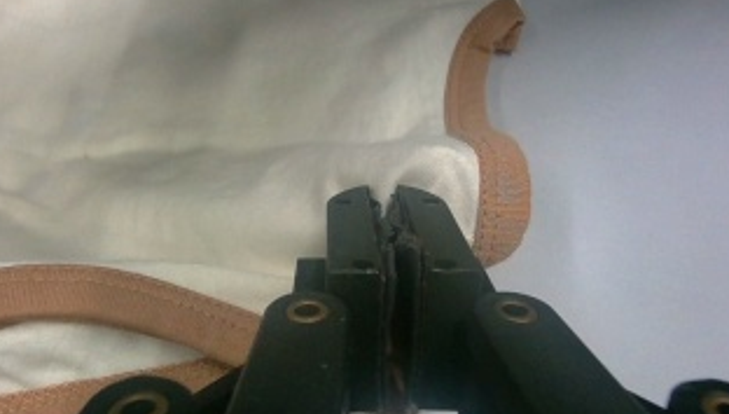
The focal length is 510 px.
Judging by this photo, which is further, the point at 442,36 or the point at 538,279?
the point at 442,36

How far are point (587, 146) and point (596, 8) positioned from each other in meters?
0.061

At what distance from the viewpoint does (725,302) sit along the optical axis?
140 millimetres

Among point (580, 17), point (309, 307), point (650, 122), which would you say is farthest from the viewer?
point (580, 17)

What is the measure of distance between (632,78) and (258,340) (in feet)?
0.538

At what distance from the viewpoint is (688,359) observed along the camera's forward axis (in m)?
0.135

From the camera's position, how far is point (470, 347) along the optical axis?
0.074 metres

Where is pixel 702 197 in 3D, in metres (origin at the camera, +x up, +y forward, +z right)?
(0.003, 0.155, 0.099)

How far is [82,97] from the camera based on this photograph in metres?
0.199

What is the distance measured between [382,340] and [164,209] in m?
0.107

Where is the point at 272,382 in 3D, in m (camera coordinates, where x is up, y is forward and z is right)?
(-0.021, 0.058, -0.011)

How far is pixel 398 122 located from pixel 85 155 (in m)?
0.117

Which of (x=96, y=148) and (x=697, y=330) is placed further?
(x=96, y=148)

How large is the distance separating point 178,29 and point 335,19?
0.221 feet

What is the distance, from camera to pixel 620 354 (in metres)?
0.137

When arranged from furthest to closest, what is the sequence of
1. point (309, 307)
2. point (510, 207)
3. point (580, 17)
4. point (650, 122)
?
1. point (580, 17)
2. point (650, 122)
3. point (510, 207)
4. point (309, 307)

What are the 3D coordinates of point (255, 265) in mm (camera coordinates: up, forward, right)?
(-17, 146, -32)

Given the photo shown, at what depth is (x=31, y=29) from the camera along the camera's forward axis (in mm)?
219

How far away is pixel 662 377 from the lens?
134mm

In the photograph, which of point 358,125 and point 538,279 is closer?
point 538,279

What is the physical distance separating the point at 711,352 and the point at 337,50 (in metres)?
0.153

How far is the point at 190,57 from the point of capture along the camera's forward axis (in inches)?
7.99

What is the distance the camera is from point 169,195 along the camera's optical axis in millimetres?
165
